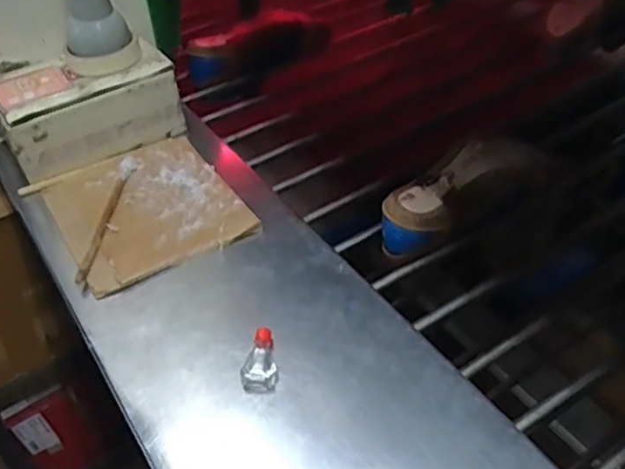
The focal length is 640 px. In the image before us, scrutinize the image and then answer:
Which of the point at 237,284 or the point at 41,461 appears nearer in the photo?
the point at 237,284

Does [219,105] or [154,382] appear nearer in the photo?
[154,382]

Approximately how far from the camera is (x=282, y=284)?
59.2 cm

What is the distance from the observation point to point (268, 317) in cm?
56.3

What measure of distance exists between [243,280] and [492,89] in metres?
0.62

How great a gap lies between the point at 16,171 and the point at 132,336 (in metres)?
0.37

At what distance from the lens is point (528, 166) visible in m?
0.71

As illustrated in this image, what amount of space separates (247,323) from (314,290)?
6.9cm

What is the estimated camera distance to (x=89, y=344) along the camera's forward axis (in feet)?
1.80

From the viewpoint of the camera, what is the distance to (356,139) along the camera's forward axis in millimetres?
856

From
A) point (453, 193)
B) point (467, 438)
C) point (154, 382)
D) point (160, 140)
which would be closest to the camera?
point (467, 438)

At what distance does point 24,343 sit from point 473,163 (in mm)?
700

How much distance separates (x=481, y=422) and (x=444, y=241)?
0.23 meters

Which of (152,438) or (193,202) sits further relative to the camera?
(193,202)

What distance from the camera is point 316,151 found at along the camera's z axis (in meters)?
0.82

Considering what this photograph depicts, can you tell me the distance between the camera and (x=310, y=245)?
63.1 cm

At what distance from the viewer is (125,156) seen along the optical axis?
0.72m

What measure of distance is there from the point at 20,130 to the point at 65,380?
562 mm

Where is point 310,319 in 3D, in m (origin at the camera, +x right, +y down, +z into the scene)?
(-0.002, 0.075, 0.560)

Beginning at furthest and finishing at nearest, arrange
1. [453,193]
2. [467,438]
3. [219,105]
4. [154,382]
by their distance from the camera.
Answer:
[219,105] > [453,193] > [154,382] > [467,438]

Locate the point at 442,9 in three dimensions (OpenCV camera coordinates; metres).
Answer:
(0.223, -0.386, 1.091)

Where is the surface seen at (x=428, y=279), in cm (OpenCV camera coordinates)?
(17.6, 6.8, 96.8)

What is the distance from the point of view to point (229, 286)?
1.951 feet
